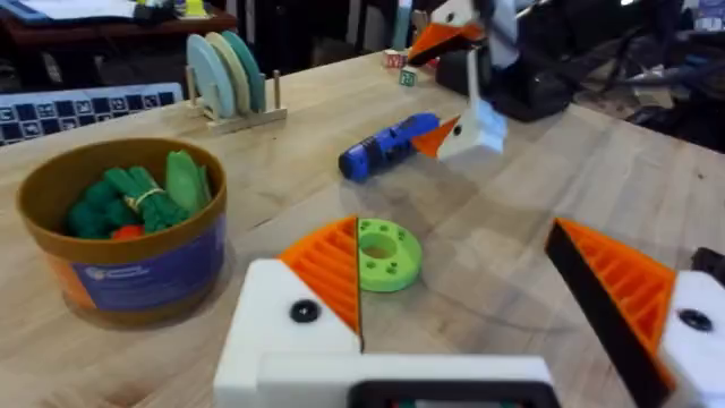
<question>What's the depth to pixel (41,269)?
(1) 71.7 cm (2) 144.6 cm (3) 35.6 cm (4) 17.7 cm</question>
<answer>(3)</answer>
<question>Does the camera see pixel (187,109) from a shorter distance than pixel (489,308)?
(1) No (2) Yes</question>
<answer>(1)</answer>
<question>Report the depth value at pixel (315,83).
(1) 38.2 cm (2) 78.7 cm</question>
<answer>(2)</answer>
